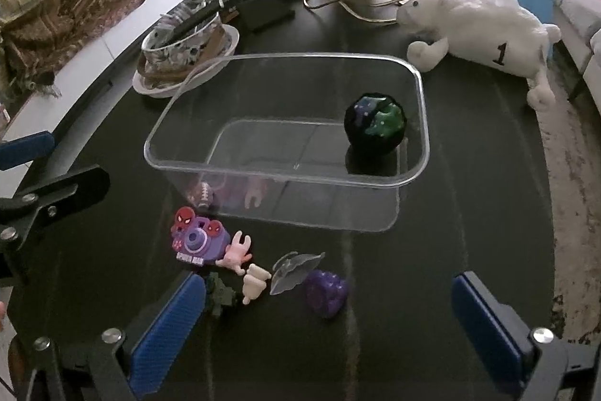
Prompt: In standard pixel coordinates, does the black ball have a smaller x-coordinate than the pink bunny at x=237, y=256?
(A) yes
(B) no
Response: B

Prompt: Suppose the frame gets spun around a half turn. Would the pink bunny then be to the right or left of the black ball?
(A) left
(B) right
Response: B

